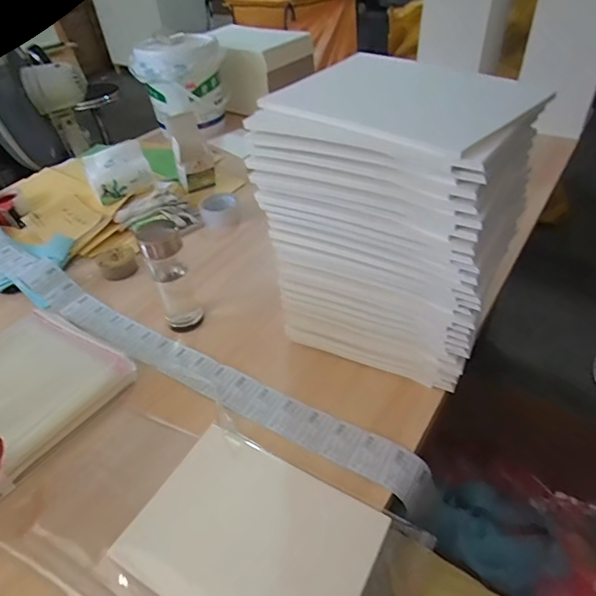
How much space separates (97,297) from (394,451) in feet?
2.052

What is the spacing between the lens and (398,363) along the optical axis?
62.6 cm

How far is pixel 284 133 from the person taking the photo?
46.4 cm

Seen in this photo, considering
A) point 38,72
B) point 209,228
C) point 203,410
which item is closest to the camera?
point 203,410

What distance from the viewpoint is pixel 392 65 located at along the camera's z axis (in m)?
0.561

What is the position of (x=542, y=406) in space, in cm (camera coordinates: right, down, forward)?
(58.7, 26.0, 105.1)

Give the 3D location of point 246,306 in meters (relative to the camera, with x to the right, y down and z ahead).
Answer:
(-0.090, 0.015, 0.770)

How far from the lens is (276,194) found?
51.7 cm

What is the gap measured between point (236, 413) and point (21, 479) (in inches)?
11.08

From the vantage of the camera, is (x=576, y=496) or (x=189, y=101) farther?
(x=189, y=101)

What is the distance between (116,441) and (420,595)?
1.396 ft

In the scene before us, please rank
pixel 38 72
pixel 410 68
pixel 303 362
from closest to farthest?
pixel 410 68
pixel 303 362
pixel 38 72

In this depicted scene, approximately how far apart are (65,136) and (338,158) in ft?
4.145

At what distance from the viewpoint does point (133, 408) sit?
62.8 centimetres

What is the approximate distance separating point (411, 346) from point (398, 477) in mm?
166

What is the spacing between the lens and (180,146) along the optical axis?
105.6cm

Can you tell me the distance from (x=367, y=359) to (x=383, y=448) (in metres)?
0.135

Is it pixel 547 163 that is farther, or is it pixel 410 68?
pixel 547 163

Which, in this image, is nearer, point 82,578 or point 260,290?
point 82,578

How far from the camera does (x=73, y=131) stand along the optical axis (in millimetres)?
1379

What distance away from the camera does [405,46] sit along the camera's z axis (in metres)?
2.040

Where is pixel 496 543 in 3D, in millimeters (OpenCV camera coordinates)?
(427, 529, 945)

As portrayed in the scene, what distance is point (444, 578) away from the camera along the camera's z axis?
1.675 ft
